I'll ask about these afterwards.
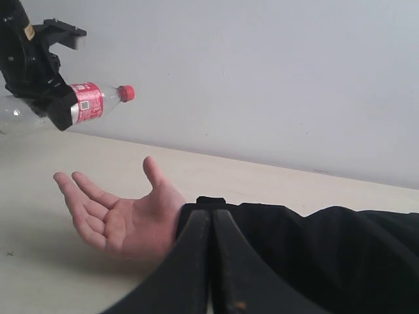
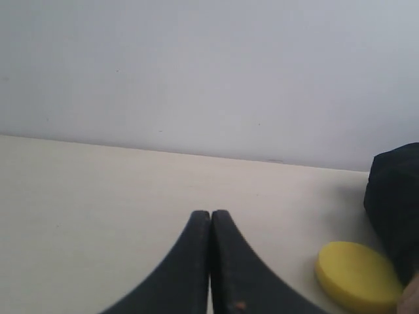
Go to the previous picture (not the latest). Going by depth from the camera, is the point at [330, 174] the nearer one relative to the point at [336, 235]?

No

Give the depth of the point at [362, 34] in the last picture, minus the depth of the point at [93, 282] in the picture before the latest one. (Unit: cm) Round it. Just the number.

23

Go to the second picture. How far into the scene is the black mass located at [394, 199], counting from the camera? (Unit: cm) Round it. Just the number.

43

